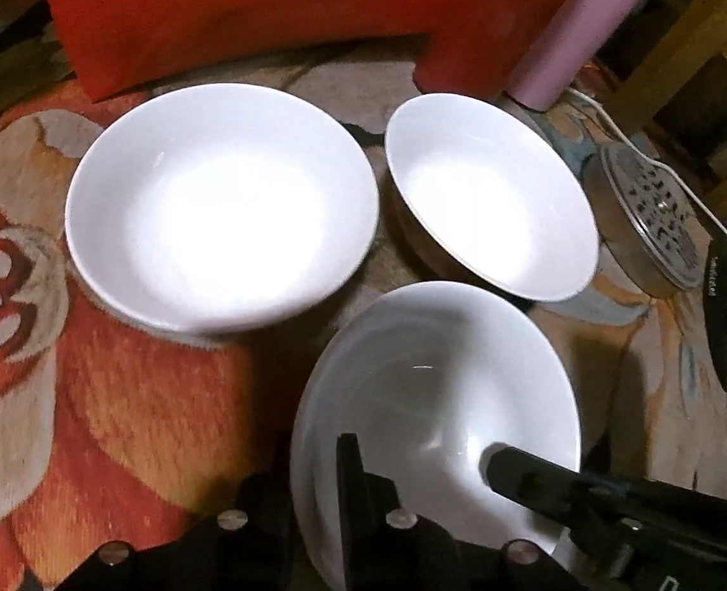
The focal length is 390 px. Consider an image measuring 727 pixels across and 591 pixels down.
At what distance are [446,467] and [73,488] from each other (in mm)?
150

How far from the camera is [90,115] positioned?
0.17 metres

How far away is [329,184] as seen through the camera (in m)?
0.14

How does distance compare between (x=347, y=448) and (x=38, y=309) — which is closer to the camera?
(x=347, y=448)

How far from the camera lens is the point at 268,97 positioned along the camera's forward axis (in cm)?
14.5

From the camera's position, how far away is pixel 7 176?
14.3 centimetres

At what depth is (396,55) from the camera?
26.9 cm

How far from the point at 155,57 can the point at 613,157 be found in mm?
320

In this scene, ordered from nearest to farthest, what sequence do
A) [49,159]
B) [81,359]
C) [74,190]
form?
[74,190], [81,359], [49,159]

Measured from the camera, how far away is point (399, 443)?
0.474 feet

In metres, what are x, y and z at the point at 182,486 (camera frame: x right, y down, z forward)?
(-0.067, 0.070, 0.121)

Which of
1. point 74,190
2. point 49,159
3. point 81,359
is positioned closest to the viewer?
point 74,190

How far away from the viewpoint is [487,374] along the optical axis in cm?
14.5

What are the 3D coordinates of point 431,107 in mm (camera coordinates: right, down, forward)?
(34, -91, 172)

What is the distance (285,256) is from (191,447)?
82 millimetres

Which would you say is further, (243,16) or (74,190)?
(243,16)

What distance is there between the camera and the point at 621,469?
7.30 inches

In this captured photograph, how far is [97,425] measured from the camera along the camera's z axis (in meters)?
0.12

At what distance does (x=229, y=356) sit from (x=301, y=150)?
0.09 metres

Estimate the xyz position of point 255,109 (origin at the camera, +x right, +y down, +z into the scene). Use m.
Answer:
(-0.042, -0.078, 0.145)

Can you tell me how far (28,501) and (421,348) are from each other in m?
0.17

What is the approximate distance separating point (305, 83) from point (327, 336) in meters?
0.17
